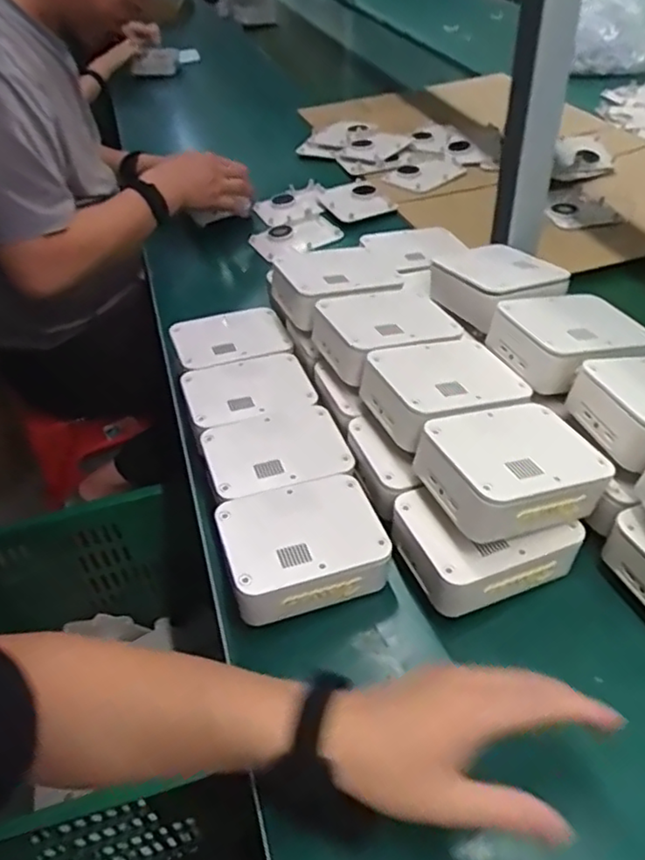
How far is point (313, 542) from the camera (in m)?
0.519
